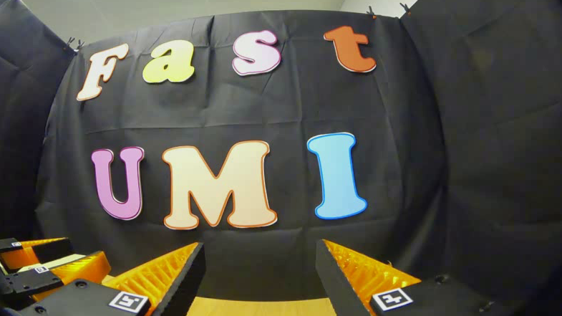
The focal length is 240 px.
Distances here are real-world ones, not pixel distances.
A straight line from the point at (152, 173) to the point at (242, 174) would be 0.31m long.
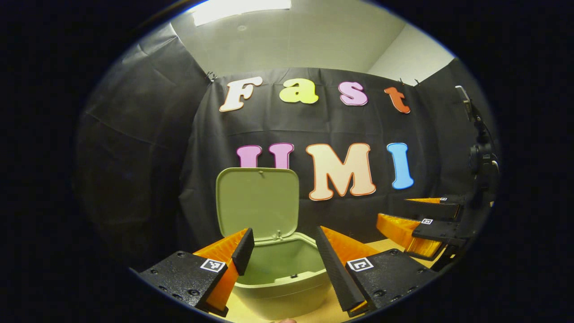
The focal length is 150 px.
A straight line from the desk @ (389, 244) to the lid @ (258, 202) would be 0.77m long.
